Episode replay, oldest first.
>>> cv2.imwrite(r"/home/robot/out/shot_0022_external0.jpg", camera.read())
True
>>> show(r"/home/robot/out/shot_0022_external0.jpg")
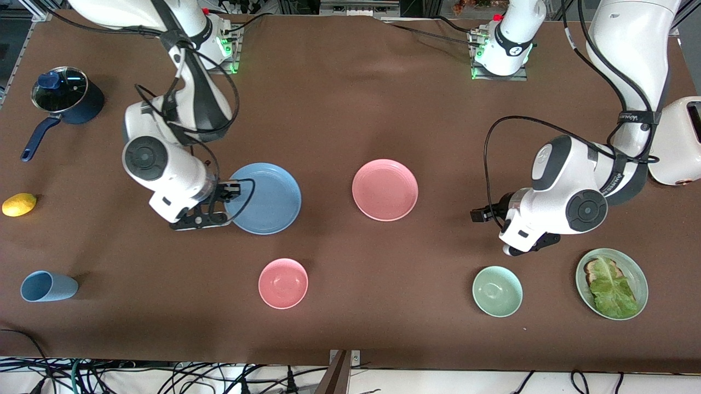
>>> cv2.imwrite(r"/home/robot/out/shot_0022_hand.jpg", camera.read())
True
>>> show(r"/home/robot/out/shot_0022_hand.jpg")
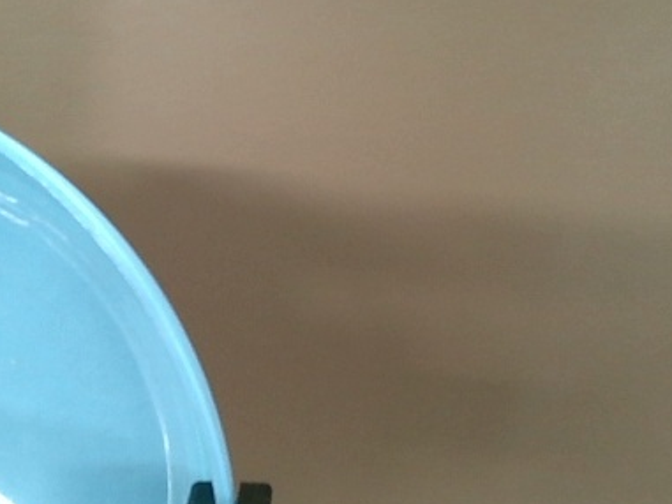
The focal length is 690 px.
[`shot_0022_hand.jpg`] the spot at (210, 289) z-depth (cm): 32
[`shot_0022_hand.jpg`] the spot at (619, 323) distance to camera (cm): 34
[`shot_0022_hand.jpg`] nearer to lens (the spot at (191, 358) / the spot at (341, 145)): spot at (191, 358)
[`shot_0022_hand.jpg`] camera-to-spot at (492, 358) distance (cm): 34
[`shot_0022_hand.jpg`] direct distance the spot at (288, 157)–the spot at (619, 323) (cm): 18
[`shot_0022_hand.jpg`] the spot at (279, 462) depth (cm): 34
